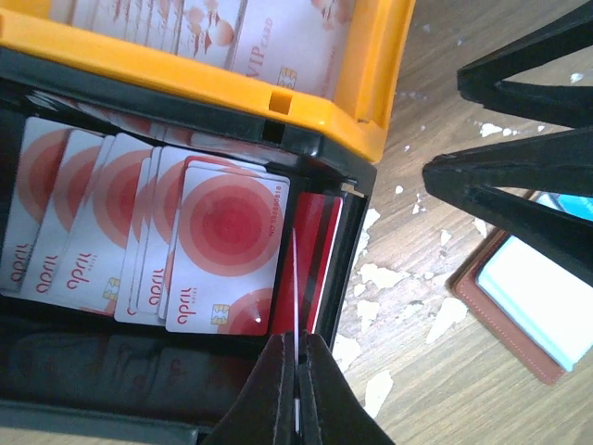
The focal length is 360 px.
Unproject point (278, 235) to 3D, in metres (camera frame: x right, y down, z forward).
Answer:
(-0.009, 0.005, 0.192)

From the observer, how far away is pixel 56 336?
16.3 centimetres

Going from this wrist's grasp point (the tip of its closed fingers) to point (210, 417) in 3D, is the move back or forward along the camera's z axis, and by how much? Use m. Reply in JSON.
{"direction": "forward", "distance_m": 0.039}

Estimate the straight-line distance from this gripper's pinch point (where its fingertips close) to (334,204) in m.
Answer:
0.077

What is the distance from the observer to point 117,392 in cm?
13.4

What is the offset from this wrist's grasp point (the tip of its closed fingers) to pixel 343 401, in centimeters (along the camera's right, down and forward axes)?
(0.7, -0.5, -3.6)

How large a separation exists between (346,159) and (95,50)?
3.67 inches

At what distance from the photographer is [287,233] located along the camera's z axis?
0.196 m

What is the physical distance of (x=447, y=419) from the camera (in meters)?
0.233

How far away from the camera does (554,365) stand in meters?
0.237

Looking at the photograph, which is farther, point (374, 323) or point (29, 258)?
point (374, 323)

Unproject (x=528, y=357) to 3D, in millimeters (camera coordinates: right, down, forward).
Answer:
(152, 85, 234)

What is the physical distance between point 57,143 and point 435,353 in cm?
24.0

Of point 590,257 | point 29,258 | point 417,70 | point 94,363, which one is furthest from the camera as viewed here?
point 417,70

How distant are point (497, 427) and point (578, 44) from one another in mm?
232

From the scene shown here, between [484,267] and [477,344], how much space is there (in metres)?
0.053

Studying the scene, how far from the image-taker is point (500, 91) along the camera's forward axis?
149 millimetres

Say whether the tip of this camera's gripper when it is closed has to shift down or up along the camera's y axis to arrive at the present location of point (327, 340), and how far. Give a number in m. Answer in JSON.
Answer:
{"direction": "down", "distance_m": 0.022}

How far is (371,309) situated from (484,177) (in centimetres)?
12.3

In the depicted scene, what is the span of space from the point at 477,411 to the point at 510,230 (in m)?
0.170

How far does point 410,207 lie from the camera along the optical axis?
0.215m

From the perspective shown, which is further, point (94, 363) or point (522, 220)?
point (94, 363)

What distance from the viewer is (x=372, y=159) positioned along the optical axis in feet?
0.553

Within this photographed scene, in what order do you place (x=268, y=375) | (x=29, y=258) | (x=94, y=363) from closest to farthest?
(x=268, y=375), (x=94, y=363), (x=29, y=258)

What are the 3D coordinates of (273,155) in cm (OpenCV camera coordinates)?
(-0.8, -2.8, 14.1)

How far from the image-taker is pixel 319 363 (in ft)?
0.242

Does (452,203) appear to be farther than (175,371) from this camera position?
No
